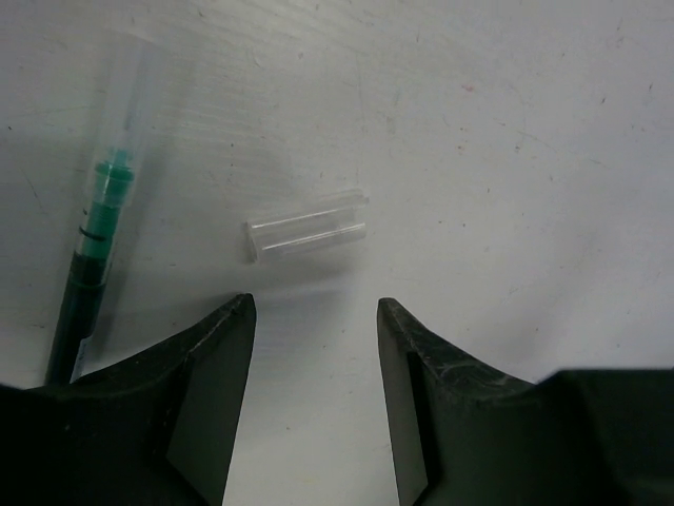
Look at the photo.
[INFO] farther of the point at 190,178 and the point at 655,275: The point at 655,275.
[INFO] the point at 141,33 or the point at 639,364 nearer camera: The point at 141,33.
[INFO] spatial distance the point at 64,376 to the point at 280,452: 5 in.
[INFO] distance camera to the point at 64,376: 5 in.
